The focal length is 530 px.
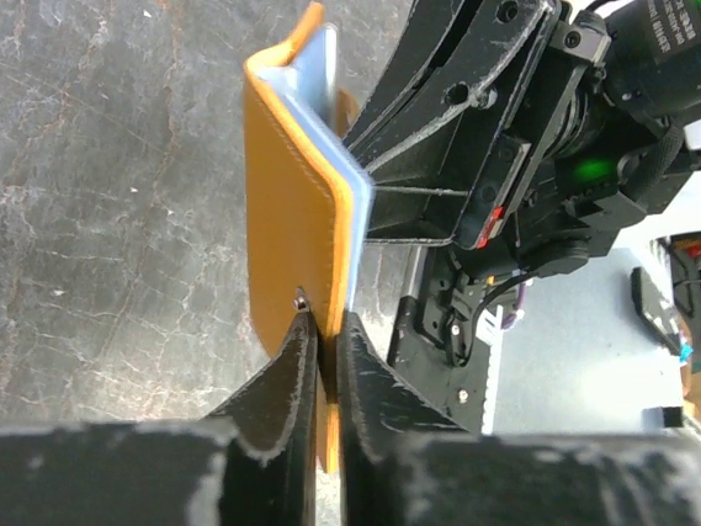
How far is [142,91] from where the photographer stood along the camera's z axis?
0.317m

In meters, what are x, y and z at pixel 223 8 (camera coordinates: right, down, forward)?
(-0.092, -0.185, 0.380)

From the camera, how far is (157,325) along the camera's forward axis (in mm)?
289

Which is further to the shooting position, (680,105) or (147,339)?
(147,339)

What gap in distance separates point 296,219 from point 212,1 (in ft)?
1.025

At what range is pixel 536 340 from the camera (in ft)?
1.847

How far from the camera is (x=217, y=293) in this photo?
12.58 inches

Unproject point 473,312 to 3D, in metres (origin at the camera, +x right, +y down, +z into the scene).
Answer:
(0.108, 0.043, 0.474)

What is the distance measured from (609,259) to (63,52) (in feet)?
2.322

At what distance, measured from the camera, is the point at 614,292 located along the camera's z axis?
2.412 ft

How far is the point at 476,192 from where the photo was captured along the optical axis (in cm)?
22.2

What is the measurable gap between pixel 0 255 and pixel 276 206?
18.0 cm

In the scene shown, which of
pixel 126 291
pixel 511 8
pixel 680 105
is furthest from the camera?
pixel 126 291

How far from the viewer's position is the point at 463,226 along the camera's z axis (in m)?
0.227

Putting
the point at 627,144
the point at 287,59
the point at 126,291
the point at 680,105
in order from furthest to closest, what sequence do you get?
1. the point at 627,144
2. the point at 126,291
3. the point at 680,105
4. the point at 287,59

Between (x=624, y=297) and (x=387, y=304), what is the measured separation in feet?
1.604

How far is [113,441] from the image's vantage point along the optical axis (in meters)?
0.034

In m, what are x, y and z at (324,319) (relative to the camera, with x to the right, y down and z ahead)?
(-0.006, 0.013, 0.128)

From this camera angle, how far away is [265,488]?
47 mm

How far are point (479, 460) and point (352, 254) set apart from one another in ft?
0.289

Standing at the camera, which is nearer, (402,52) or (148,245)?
(402,52)

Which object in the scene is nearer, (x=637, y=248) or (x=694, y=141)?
(x=694, y=141)

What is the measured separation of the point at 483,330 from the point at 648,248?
537 millimetres
